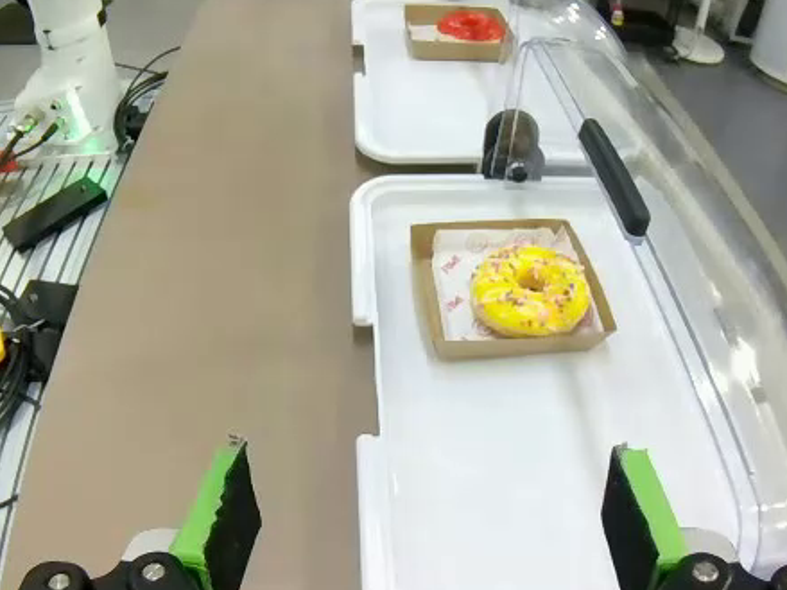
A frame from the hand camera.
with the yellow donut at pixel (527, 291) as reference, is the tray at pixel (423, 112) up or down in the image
up
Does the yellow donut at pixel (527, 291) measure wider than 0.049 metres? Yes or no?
yes
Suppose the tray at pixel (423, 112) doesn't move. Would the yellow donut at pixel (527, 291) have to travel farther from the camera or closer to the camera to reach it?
farther
